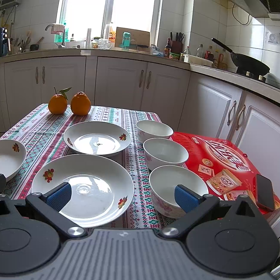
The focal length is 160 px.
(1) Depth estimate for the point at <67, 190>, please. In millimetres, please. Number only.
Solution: 112
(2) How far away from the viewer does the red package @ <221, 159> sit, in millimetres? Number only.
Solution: 506
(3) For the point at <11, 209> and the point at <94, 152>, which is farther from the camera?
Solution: point at <94, 152>
